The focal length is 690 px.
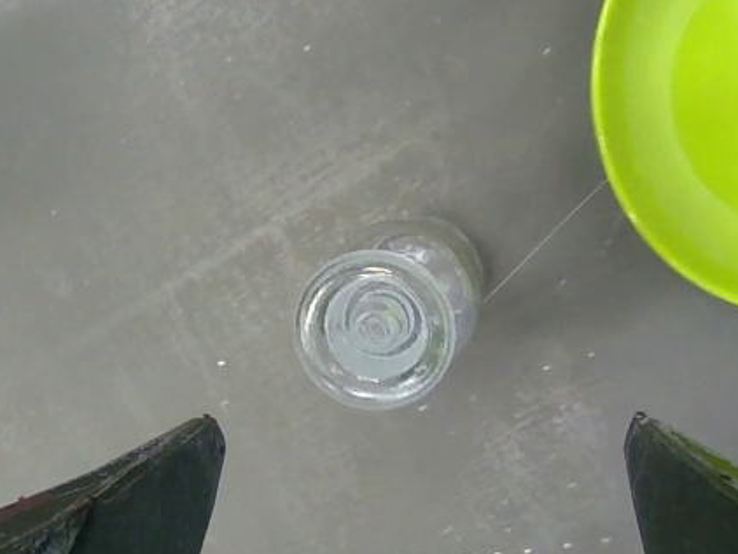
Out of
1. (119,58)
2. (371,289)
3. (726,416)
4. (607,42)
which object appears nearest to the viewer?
(371,289)

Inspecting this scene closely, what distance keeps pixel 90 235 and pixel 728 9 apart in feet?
0.764

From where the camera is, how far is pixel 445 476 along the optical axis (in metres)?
0.255

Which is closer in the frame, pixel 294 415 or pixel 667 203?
pixel 667 203

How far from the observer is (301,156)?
0.248 m

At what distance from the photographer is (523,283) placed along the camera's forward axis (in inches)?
9.43

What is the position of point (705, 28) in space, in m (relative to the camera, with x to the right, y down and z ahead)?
(0.106, -0.078, 0.212)

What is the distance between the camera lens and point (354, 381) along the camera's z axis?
6.46 inches

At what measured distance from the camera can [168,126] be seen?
256 mm

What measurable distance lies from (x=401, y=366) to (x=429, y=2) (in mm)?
133

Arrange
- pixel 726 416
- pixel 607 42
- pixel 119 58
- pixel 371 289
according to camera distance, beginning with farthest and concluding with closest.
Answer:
1. pixel 119 58
2. pixel 726 416
3. pixel 607 42
4. pixel 371 289

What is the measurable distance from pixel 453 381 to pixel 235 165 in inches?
4.34

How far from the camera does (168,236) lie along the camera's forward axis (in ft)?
0.858

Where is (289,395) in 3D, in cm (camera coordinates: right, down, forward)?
(-3.0, 4.5, 26.2)

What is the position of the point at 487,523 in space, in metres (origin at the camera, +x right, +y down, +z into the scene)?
(0.045, 0.095, 0.255)

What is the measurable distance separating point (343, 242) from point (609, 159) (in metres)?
0.095

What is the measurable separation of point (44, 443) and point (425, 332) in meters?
0.199

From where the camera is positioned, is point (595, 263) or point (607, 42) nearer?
point (607, 42)

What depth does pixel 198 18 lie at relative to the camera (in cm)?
24.8

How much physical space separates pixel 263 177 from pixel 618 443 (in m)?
0.161

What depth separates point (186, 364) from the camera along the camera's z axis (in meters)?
0.268

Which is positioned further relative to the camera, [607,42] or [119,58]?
[119,58]

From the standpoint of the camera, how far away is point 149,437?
275 mm
